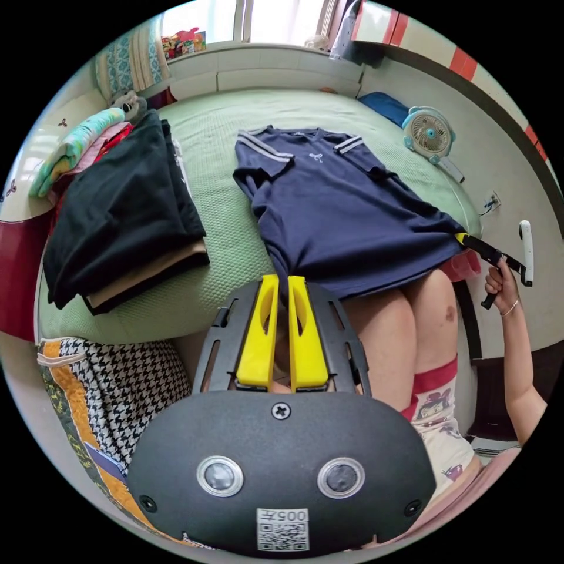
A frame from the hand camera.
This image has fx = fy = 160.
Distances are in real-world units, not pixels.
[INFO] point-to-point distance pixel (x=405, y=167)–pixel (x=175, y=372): 137.8cm
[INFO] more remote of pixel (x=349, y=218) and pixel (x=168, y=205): pixel (x=349, y=218)
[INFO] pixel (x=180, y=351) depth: 72.7cm
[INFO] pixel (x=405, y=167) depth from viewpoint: 51.0cm
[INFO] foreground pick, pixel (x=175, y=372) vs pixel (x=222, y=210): pixel (x=222, y=210)
